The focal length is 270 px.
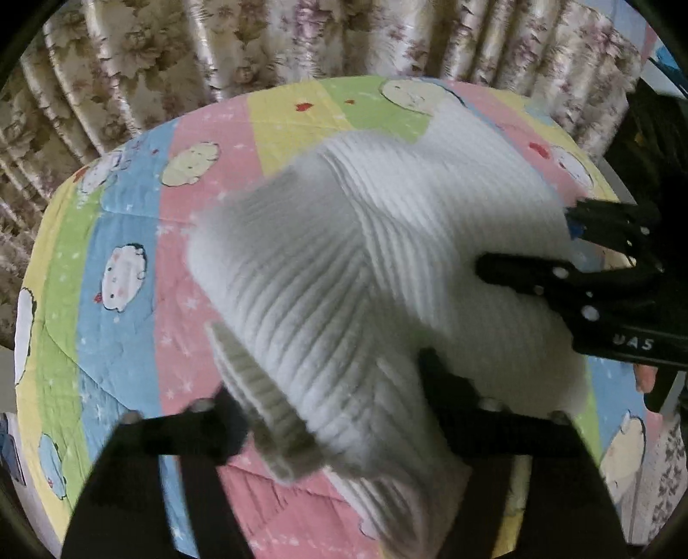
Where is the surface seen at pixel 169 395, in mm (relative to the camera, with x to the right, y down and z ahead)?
(-124, 80, 145)

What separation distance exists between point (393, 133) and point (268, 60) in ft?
1.548

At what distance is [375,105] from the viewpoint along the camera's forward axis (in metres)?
0.298

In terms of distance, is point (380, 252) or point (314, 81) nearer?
point (380, 252)

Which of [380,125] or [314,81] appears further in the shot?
[314,81]

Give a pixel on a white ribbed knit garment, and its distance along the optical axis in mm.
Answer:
(370, 275), 110 mm

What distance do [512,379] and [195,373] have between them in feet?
0.618

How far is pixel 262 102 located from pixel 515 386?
0.414 metres

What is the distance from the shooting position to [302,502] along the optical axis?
12.1 centimetres

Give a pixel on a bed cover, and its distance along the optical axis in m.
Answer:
(129,258), 0.191 m

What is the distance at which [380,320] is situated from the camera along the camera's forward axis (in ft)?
0.326

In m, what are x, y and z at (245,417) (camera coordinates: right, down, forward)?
(-0.034, 0.046, 0.078)

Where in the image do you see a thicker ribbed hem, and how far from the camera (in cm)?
(262, 395), 7.9 cm

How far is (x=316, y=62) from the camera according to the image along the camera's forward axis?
1.328 feet

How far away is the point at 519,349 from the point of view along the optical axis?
100 millimetres

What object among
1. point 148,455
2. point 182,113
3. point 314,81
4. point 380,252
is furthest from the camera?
point 182,113

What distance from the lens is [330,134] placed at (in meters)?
0.264

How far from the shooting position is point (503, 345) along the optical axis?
10.3 centimetres

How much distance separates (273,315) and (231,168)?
0.220m

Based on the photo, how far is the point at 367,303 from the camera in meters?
0.102

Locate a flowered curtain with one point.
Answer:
[266,47]
